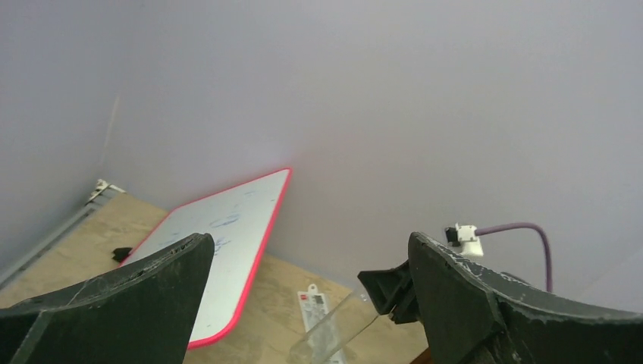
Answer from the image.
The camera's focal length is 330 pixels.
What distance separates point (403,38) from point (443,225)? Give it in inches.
The distance is about 16.3 inches.
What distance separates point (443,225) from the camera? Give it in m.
Maybe 0.744 meters.
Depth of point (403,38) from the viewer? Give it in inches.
22.0 inches.
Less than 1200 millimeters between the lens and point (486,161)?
Yes
